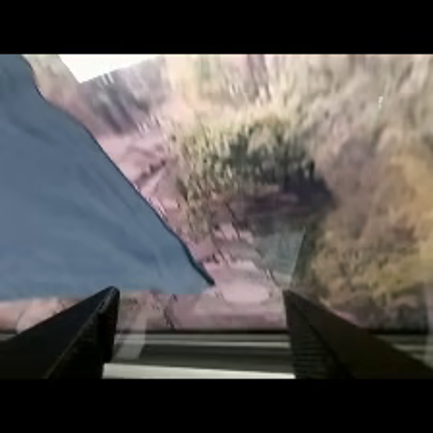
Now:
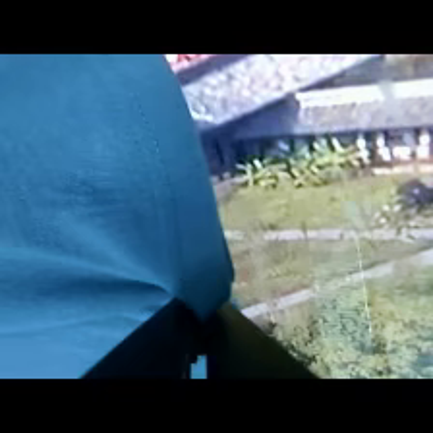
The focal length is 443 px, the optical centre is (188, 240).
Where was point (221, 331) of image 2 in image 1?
on the gripper
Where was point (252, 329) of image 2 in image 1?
on the gripper
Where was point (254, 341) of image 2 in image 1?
on the gripper
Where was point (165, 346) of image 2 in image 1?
on the gripper
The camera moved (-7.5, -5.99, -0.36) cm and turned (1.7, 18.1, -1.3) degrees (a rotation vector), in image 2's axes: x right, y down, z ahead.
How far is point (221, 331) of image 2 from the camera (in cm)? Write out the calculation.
Same point in image 1: it moves with the camera, so can't triangulate
Estimated depth: about 12.6 cm
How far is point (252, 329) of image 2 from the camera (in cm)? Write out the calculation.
Same point in image 1: it moves with the camera, so can't triangulate
Estimated depth: about 12.5 cm
